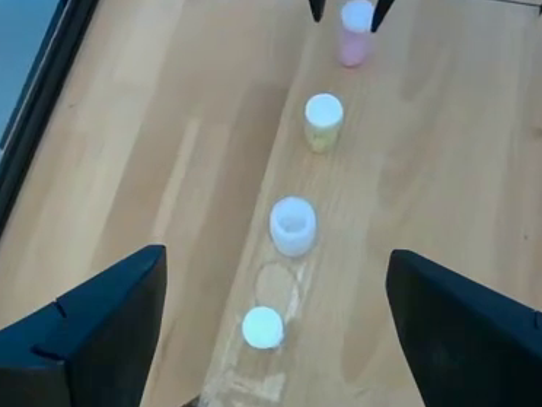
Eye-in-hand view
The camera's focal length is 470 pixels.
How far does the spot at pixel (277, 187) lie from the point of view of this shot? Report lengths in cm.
40.0 cm
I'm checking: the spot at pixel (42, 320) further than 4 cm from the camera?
Yes
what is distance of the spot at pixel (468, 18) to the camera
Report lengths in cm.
43.1 cm
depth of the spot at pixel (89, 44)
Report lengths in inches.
19.6 in
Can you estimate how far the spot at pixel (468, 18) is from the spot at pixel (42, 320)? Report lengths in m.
0.459 m
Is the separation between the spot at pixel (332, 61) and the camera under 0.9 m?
Yes
